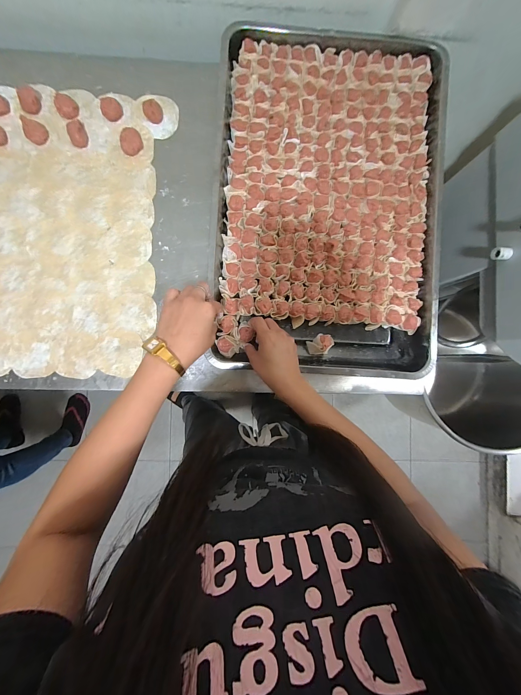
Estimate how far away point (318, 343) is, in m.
0.44
